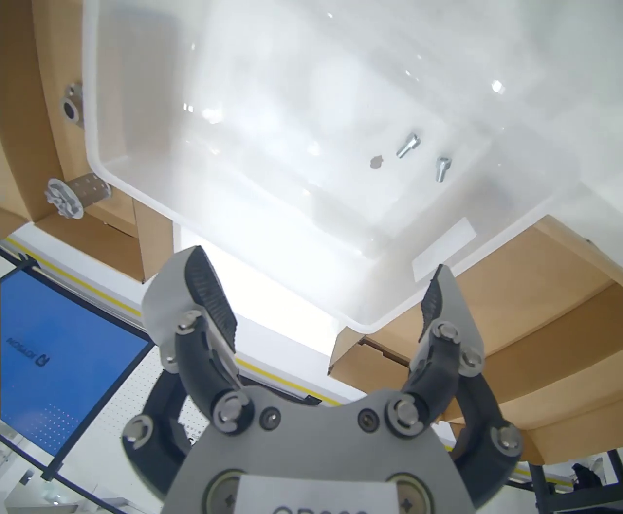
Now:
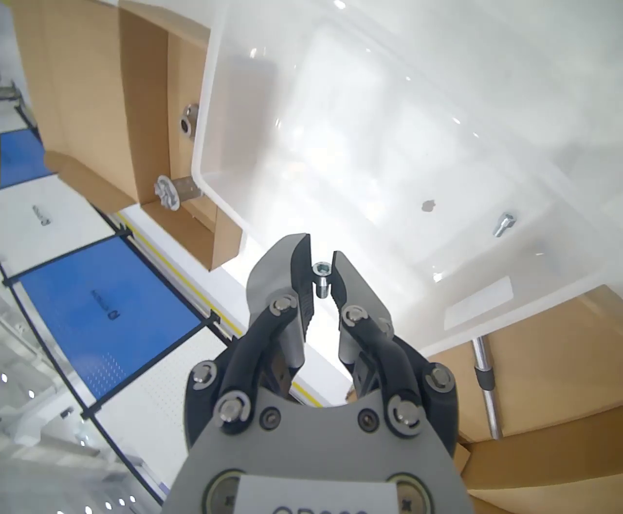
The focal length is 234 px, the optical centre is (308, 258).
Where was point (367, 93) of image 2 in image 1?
[291, 40]
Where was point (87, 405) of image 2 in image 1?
[46, 464]
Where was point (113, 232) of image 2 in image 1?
[13, 267]
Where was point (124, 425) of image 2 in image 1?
[94, 473]
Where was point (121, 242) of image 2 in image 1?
[27, 275]
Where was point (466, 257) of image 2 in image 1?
[417, 209]
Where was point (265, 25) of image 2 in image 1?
out of view
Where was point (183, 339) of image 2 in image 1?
[134, 364]
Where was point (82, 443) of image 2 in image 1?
[55, 503]
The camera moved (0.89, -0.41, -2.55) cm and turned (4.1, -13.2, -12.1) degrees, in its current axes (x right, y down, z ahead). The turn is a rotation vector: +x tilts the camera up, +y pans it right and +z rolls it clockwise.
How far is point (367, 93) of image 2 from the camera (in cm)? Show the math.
Same point in image 1: (291, 40)
Lens distortion: too large to triangulate
Depth ≈ 20.7 cm
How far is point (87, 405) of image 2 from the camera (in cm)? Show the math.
Same point in image 1: (46, 464)
Lens distortion: too large to triangulate
Depth ≈ 138.6 cm
